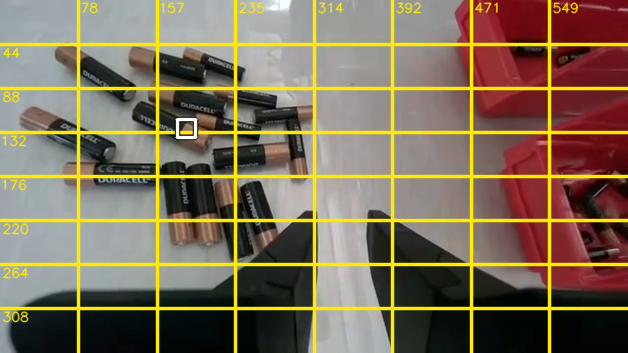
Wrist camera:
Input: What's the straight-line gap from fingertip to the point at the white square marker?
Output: about 13 centimeters
